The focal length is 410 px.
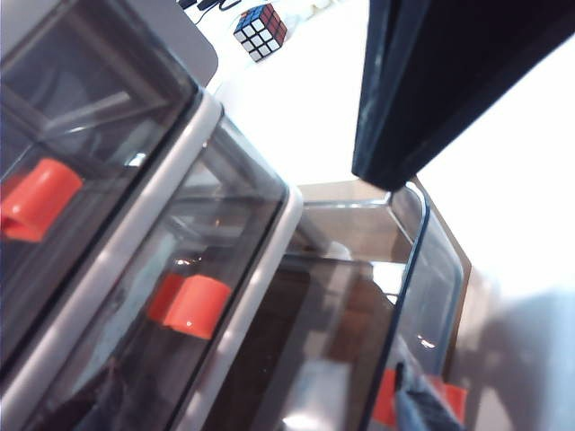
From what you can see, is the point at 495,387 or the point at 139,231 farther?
the point at 495,387

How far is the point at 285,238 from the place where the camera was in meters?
0.165

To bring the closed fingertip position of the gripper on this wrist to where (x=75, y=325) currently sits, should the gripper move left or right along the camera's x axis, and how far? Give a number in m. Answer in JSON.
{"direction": "left", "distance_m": 0.051}

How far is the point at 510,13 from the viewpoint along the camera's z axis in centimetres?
7.5

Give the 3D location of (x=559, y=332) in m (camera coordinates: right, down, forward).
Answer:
(0.136, 0.060, 0.211)

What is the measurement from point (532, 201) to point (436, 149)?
0.210 metres

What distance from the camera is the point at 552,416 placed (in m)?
0.192

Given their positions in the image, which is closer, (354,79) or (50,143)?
(50,143)

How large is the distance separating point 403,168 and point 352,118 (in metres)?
0.356

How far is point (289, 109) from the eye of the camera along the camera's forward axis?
0.535m

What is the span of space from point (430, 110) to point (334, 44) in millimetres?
531

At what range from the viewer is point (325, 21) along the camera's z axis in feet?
2.095

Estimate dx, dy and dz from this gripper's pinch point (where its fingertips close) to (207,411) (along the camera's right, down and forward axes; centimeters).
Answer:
(-2.0, 2.8, 4.4)

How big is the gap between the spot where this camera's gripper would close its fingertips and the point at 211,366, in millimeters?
51

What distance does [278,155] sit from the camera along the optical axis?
483 mm

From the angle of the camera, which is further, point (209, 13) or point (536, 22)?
point (209, 13)

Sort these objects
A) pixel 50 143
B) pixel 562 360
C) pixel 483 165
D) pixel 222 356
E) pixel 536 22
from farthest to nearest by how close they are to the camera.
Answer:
pixel 483 165 → pixel 562 360 → pixel 222 356 → pixel 50 143 → pixel 536 22

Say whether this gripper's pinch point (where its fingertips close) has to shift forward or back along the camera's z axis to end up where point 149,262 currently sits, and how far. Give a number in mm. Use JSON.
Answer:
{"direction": "forward", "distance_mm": 35}

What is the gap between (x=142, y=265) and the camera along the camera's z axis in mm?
128

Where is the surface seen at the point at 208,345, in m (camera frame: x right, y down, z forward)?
(-0.030, 0.045, 0.143)

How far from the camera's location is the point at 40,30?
0.105 metres

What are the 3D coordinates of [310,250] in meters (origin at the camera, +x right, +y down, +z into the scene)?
(0.008, 0.018, 0.219)

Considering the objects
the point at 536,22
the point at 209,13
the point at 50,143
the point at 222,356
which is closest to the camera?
the point at 536,22

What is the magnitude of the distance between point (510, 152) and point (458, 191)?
1.77 inches

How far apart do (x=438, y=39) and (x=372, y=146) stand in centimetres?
2.6

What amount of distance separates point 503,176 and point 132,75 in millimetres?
252

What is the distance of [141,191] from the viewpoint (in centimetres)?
12.5
